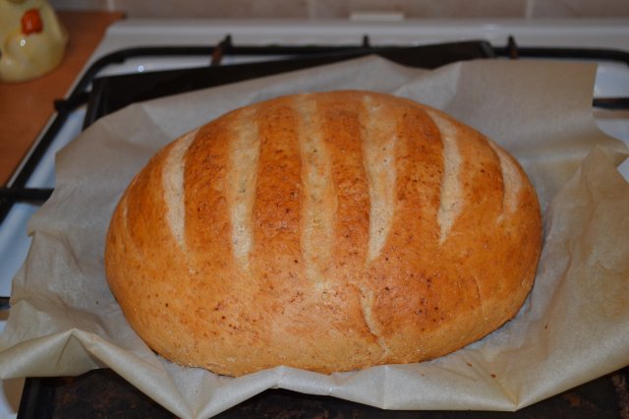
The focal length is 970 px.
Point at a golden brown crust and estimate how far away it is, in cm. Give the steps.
Position in the image: (323, 236)
Edge pixels: (105, 257), (539, 218)
Apparent span = √((539 - 105)² + (257 - 218)²) = 436 px
Physical span ≈ 30.0 cm
Depth = focal length · physical span / apparent span = 970 · 30.0 / 436 = 66.7 cm
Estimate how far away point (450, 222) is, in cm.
67.1
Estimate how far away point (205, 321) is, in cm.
64.6
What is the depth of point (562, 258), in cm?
71.1
